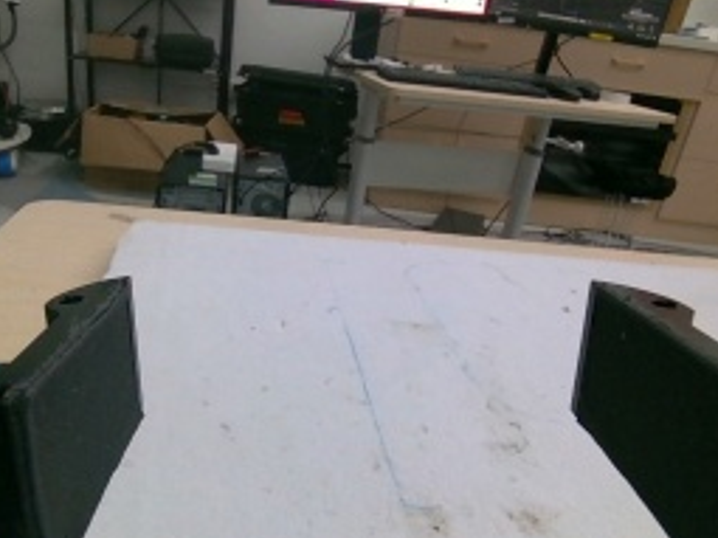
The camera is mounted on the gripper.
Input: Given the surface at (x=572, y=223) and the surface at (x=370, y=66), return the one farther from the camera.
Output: The surface at (x=572, y=223)
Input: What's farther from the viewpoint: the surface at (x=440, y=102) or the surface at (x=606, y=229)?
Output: The surface at (x=606, y=229)
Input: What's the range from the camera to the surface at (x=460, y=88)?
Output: 5.2 ft
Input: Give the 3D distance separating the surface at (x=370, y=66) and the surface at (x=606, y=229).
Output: 5.6 ft
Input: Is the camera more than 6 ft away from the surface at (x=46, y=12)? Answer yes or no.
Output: Yes
